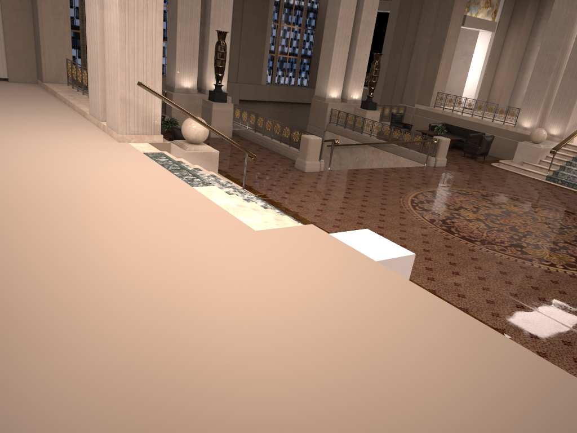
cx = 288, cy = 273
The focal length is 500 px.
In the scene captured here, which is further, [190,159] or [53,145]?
[190,159]

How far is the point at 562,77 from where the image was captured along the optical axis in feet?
51.5

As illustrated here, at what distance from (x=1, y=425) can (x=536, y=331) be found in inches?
228

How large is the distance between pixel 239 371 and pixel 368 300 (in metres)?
1.51

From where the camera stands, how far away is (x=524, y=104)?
1682 cm

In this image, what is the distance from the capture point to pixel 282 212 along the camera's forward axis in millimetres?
8018

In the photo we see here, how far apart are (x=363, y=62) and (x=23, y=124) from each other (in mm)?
13322

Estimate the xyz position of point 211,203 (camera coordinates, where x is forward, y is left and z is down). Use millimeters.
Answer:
(5869, 909, -824)

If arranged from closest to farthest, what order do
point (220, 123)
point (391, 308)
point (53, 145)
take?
point (391, 308) < point (53, 145) < point (220, 123)

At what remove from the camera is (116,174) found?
6.44 meters

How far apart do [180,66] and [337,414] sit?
45.9ft

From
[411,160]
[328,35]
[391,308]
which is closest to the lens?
[391,308]

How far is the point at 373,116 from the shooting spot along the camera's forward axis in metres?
17.5

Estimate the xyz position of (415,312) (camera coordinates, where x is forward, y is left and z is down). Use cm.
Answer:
(405, -104, 32)

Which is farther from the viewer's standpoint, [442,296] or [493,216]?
[493,216]

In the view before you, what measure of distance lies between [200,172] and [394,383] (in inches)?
230

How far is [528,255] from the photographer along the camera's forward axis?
868 cm

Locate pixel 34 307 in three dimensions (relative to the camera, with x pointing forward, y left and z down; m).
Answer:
(3.39, 1.73, 0.23)

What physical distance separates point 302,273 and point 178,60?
12.2 meters

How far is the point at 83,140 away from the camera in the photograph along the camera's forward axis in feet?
25.8

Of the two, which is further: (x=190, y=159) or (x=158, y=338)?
(x=190, y=159)

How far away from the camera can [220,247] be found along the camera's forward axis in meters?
4.73

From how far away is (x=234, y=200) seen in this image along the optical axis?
6106 mm
